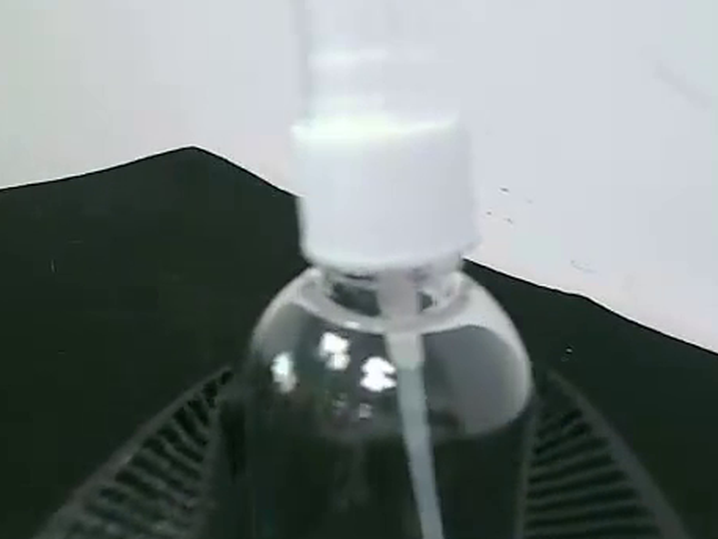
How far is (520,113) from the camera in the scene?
333mm

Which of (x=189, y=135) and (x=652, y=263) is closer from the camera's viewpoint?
(x=652, y=263)

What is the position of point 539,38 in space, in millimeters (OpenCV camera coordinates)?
(80, -103, 317)

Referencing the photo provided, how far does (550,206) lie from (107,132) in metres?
0.35

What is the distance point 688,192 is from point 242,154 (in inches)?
10.28

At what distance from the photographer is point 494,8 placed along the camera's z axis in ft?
1.06

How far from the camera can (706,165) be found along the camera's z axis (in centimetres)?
29.3

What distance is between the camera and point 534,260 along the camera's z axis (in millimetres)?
351

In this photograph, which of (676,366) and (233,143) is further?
(233,143)

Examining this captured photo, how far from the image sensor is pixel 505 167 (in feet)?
1.14

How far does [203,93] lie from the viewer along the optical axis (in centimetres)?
45.4

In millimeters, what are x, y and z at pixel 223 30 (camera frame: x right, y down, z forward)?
(-81, -143, 424)

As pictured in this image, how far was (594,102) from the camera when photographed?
12.26 inches

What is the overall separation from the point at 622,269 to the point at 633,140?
58mm

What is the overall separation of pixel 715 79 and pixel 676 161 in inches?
1.39

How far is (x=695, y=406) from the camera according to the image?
0.26 metres
